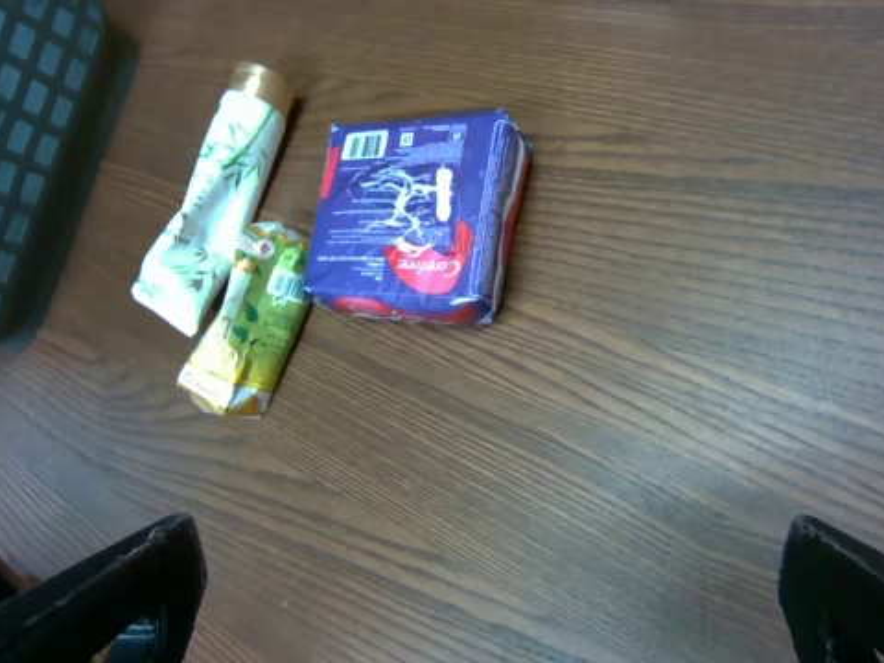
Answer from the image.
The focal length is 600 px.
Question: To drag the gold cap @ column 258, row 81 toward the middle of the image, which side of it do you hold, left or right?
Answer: right

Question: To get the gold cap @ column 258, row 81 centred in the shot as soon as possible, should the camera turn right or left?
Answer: left

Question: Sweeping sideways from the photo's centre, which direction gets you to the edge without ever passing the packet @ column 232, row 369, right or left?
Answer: right

